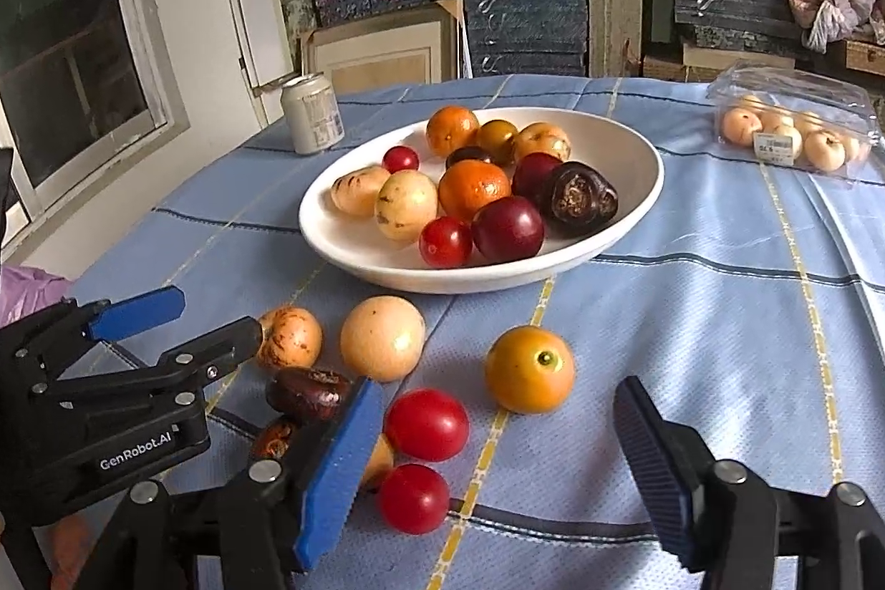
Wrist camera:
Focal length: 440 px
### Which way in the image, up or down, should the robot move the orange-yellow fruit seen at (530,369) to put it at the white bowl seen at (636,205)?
up

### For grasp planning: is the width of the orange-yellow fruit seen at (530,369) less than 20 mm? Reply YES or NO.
NO

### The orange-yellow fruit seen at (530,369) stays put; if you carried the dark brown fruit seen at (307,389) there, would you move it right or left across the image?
right

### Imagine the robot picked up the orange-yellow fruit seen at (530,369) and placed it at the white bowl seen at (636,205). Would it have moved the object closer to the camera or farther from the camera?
farther

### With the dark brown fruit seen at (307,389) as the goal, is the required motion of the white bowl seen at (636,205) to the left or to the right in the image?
left

